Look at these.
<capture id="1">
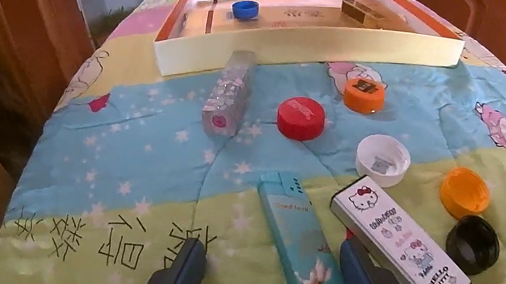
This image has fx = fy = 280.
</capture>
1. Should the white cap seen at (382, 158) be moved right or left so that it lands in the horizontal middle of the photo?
left
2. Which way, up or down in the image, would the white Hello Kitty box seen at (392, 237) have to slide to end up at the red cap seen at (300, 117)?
up
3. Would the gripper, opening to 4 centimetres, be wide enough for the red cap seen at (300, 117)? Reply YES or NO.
YES
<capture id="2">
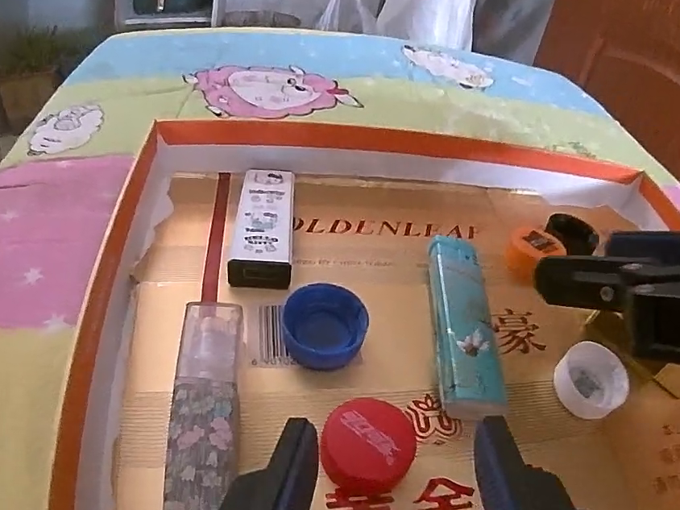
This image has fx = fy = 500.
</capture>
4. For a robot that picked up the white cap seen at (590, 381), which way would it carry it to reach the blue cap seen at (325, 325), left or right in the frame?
left
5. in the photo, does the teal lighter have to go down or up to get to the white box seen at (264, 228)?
up
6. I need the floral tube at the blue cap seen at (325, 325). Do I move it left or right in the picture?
right
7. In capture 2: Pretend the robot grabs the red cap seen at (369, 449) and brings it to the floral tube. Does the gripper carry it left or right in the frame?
left
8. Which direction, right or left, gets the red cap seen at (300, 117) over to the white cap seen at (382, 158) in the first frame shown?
right
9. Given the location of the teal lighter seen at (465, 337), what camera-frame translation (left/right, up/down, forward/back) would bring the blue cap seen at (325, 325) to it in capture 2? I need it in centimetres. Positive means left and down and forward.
(-5.1, 0.5, 0.5)
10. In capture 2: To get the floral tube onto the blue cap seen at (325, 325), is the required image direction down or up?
up
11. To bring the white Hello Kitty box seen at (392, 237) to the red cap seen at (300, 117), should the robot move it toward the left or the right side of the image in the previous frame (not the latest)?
left
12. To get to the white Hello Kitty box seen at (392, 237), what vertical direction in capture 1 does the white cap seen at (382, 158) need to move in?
down
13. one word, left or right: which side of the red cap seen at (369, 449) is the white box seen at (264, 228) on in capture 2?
left
